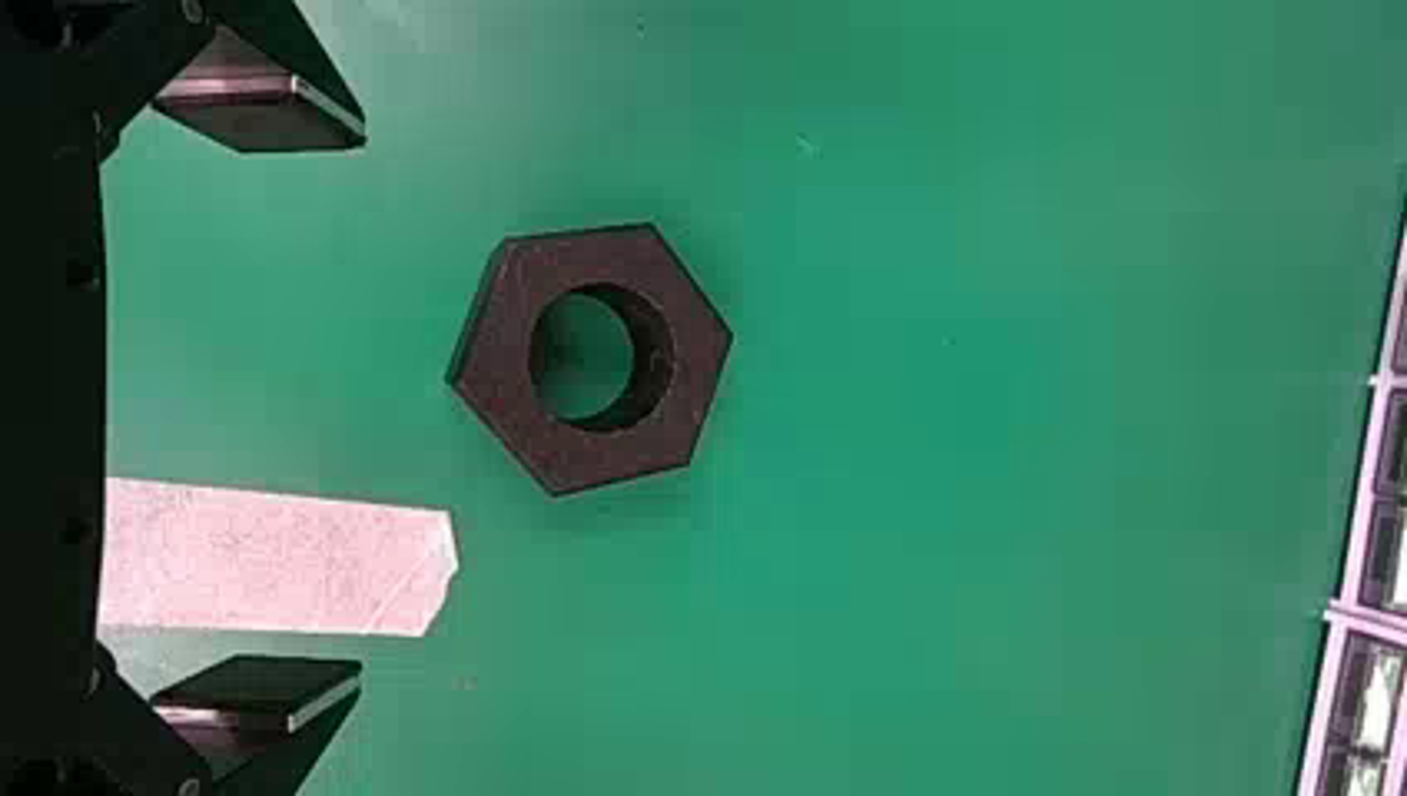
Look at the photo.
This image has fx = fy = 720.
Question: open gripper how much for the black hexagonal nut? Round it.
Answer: 0.09 m

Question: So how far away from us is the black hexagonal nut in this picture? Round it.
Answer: 0.24 m

